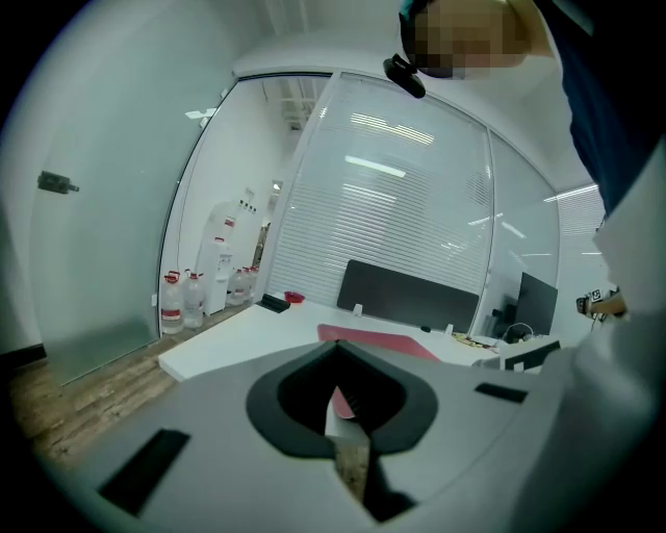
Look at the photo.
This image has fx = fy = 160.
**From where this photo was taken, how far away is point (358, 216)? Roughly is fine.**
Approx. 754 mm

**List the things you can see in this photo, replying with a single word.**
Monitors

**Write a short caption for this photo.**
A fisheye view of a white office with a desk, dark monitors and a glass wall with blinds, as a person leans in from above.

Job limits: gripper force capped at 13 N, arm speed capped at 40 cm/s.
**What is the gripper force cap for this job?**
The gripper force is capped at 13 N.

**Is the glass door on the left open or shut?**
It is open.

